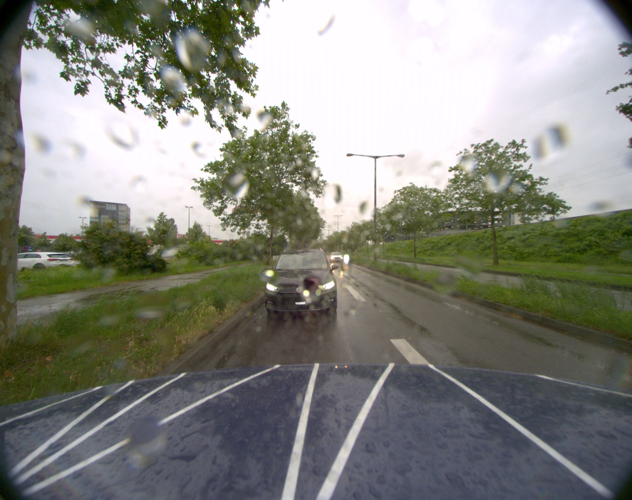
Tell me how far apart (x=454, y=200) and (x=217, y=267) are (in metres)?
24.1

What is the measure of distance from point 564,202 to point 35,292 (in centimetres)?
3023

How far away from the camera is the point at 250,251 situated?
3290 cm

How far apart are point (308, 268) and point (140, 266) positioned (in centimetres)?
1305

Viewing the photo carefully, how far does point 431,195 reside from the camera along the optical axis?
2999 centimetres

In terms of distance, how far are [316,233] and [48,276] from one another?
50836mm

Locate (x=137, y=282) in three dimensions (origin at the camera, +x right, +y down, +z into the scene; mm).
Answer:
(-9752, 1628, 12042)

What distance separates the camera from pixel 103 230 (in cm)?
1299

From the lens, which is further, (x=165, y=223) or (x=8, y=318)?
(x=165, y=223)

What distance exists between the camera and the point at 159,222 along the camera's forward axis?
1075 inches

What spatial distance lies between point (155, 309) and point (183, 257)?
18094 mm

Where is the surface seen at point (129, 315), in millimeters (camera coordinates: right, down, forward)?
(-3872, 1301, 4579)

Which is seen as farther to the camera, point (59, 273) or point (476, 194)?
point (476, 194)

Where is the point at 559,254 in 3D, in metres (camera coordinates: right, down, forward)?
(26.04, 0.23, 23.89)

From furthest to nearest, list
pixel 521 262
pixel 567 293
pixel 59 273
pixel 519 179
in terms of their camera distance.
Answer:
pixel 521 262, pixel 519 179, pixel 59 273, pixel 567 293

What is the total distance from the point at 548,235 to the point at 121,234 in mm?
42802

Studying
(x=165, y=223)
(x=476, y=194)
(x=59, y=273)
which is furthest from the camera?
(x=165, y=223)

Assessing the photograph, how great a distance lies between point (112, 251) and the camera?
42.5 feet

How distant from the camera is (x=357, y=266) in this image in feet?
71.8

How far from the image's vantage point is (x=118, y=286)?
34.9 feet

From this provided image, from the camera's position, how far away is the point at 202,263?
853 inches

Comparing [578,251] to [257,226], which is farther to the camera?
[578,251]

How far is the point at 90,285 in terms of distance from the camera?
10.4m
